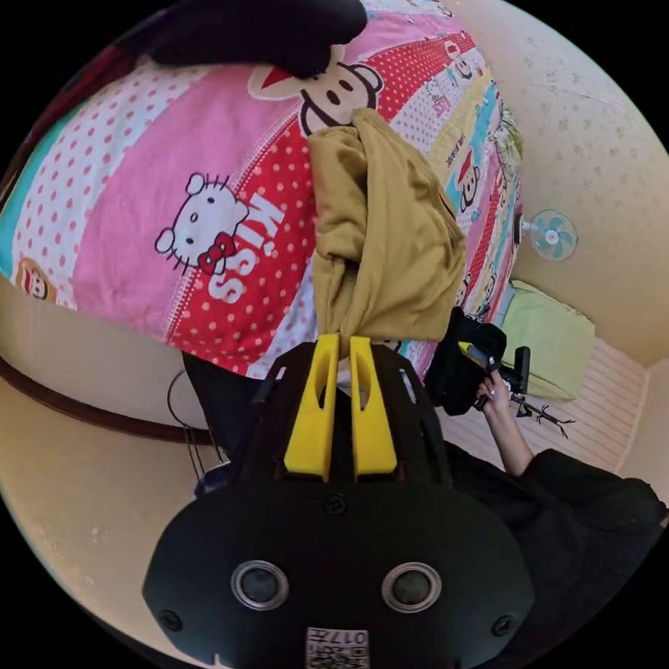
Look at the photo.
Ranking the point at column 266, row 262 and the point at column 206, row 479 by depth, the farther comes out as the point at column 206, row 479.
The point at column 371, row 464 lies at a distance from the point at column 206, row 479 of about 59 cm.
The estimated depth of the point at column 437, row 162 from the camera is 33 cm.
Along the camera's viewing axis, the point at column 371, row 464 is 6 cm out.
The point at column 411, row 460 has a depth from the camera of 6 cm.
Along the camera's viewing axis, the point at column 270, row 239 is 20 cm out.
